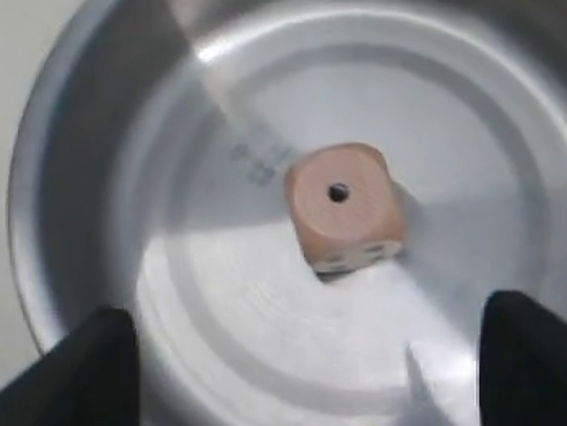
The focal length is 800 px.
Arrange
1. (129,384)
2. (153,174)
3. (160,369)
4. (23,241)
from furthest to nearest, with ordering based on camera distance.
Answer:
1. (153,174)
2. (160,369)
3. (23,241)
4. (129,384)

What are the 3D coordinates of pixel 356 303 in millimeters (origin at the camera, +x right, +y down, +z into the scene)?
(21, 26, 236)

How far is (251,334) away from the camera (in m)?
0.237

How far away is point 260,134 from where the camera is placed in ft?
0.841

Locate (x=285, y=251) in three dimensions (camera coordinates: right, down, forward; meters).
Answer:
(0.000, 0.012, 0.244)

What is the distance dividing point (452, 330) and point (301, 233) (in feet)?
0.176

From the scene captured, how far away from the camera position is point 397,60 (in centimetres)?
25.8

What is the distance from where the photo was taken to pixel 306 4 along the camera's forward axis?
26.0 centimetres

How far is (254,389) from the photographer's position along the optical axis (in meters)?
0.232

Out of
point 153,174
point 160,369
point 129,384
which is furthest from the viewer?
point 153,174

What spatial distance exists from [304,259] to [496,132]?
0.075m

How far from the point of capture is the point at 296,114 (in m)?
0.257

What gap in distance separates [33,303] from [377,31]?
0.448 ft

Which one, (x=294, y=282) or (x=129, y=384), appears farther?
(x=294, y=282)

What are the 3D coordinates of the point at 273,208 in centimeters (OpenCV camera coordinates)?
(-0.3, -0.1, 24.8)

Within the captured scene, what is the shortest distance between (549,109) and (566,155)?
0.015 meters

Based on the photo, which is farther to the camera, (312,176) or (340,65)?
(340,65)

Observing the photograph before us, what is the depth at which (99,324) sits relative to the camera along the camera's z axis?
10.9 centimetres

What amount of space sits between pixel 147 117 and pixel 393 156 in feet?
0.261

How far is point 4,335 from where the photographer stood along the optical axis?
24.8 centimetres

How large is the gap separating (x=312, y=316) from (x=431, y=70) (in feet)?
0.286

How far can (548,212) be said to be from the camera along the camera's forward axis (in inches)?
9.29

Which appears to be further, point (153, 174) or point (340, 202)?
point (153, 174)
